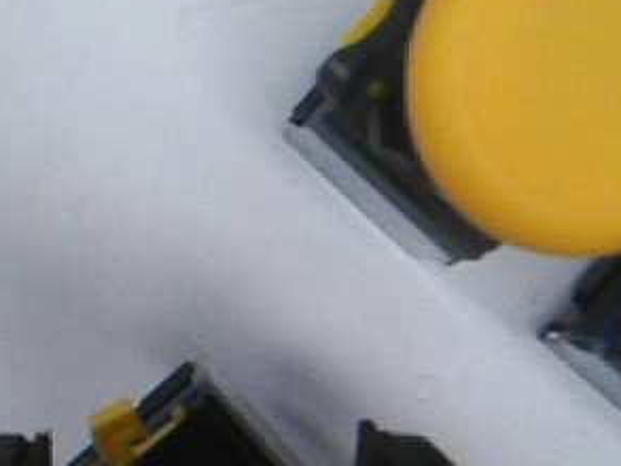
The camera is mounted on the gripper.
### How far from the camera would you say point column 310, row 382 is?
0.186 m.

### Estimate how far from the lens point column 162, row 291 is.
0.181 m.

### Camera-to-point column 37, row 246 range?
0.176 m.

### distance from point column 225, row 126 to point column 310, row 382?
0.048 m.

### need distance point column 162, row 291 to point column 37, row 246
0.023 m.

